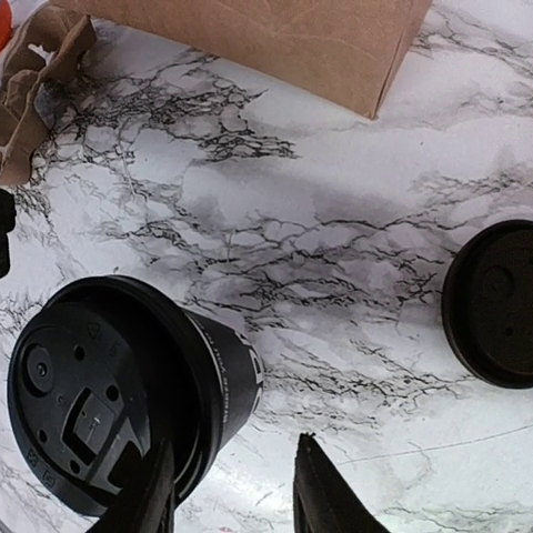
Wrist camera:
Query: Which direction and how far sideways to align the fingertips with the lid at pixel x=516, y=304 (cm)?
Result: 13.9 centimetres right
Query: How far forward is the lid at pixel x=516, y=304, measured from the fingertips along where the gripper points (cm)?
Result: 6.4 centimetres
